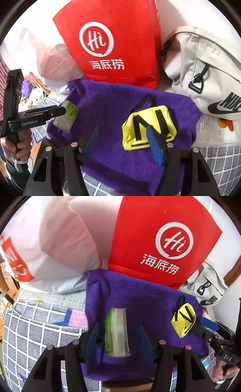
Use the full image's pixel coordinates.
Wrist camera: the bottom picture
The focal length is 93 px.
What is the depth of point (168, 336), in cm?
19.5
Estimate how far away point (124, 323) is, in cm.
13.4
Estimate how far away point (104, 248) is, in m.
0.241
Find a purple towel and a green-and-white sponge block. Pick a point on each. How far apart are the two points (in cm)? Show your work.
Purple towel: pixel (135, 301), depth ~ 21.8 cm
Green-and-white sponge block: pixel (116, 333), depth ~ 12.3 cm
Gap across the image ~ 6.0 cm
Depth gap = 21.8 - 12.3 = 9.5 cm
Total distance = sqrt(gap across the image**2 + depth gap**2) = sqrt(6.0**2 + 9.5**2) = 11.2 cm
